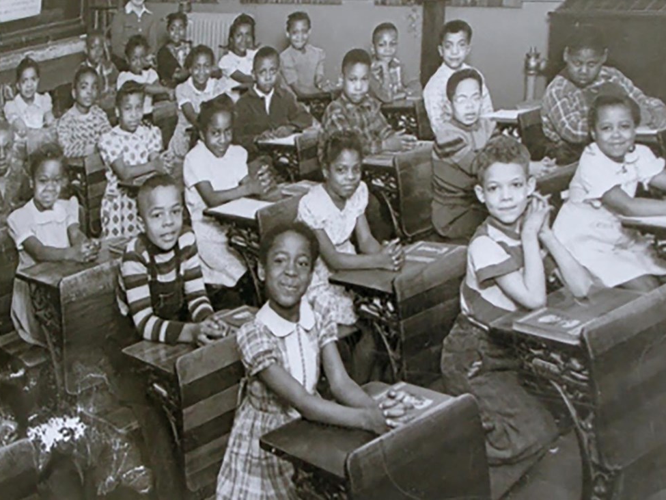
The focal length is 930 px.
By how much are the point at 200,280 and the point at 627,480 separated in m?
0.97

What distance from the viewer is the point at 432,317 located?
206 centimetres

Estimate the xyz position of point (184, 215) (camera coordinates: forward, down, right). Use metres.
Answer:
(2.97, -0.11, -0.48)

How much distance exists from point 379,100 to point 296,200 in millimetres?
1653

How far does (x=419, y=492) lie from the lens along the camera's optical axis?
1.28 metres

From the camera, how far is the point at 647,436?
64.3 inches

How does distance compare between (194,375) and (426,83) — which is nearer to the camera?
(194,375)

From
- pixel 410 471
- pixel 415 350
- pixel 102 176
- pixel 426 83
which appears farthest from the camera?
pixel 426 83

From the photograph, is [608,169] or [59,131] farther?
[59,131]

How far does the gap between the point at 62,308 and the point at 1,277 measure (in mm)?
390

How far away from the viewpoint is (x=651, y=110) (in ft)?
10.2

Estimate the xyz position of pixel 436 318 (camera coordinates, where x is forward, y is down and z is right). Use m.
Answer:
(2.07, 0.15, 0.23)

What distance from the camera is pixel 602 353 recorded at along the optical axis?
153cm

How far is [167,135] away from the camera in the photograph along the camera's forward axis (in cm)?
408

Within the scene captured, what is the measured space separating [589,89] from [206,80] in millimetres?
1761

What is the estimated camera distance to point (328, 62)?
14.0ft

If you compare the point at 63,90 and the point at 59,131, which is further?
the point at 63,90

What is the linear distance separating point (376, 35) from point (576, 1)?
33.9 inches

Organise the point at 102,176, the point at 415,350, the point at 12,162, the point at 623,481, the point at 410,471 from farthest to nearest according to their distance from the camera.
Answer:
the point at 102,176 → the point at 12,162 → the point at 415,350 → the point at 623,481 → the point at 410,471

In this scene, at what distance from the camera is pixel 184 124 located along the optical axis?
13.6 feet

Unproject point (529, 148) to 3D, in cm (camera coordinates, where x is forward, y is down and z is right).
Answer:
(320, -35, 67)

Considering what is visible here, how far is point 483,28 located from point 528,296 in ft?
8.72

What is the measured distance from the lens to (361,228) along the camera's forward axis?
233 cm
